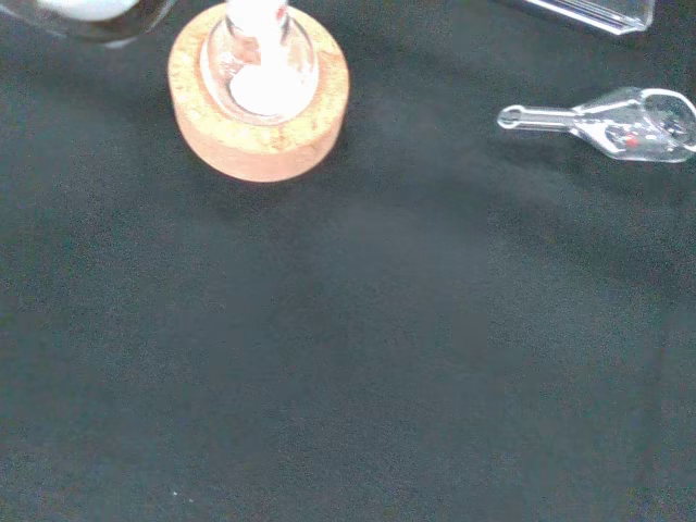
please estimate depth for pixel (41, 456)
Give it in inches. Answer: Maybe 10.1 inches.
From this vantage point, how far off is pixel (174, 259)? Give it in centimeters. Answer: The depth is 29.1 centimeters.
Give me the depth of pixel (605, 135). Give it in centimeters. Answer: It's about 33.5 centimeters away.
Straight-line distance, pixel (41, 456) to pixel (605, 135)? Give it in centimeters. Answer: Around 29.3 centimeters.
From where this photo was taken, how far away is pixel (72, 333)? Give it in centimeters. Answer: Its depth is about 27.4 centimeters.
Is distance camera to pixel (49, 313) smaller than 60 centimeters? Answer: Yep
